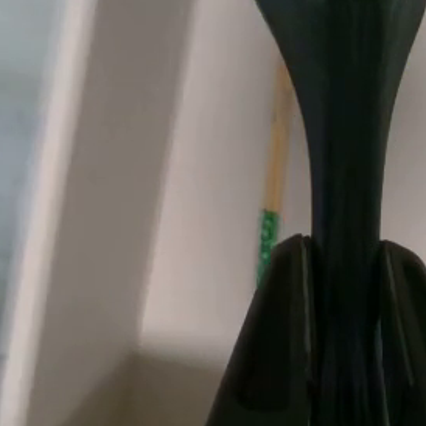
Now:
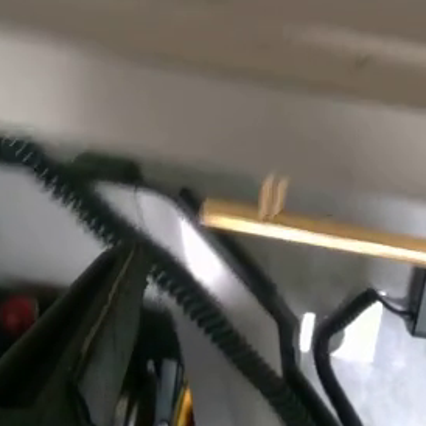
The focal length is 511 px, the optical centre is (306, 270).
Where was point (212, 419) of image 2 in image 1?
out of view
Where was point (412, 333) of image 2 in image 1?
out of view
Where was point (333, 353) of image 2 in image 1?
out of view
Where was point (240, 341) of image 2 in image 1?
out of view
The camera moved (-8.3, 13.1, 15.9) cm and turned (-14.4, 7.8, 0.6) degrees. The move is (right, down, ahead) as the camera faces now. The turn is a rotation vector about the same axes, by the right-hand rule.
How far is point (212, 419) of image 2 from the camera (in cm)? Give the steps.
Match in image 1: out of view, so can't triangulate
Estimated depth ≈ 45.2 cm
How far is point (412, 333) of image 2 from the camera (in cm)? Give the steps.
Match in image 1: out of view, so can't triangulate
Estimated depth ≈ 67.0 cm
